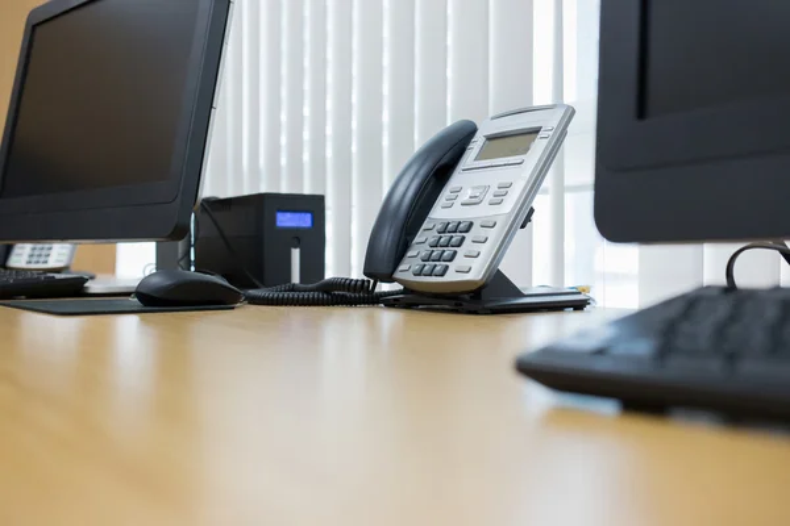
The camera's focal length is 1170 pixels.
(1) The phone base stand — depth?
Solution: Approximately 112.7 cm.
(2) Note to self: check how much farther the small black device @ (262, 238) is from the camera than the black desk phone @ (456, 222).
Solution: Approximately 33.7 cm.
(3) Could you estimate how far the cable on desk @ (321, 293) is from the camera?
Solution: Approximately 123.2 cm.
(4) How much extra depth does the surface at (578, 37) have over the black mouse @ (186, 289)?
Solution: Approximately 43.5 cm.
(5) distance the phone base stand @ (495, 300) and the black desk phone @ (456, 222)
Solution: Approximately 9.2 cm.
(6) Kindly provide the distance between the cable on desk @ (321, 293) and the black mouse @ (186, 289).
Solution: Approximately 16.5 cm.
